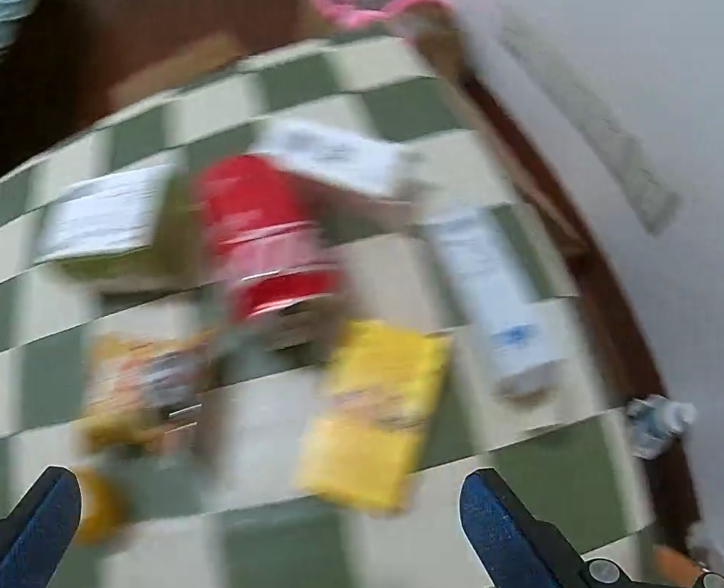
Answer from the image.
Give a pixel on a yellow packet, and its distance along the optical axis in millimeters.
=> <375, 413>, 240 millimeters
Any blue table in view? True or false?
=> false
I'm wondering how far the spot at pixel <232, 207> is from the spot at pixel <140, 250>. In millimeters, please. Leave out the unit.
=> 63
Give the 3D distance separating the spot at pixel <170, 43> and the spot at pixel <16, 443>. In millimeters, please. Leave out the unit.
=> 1367
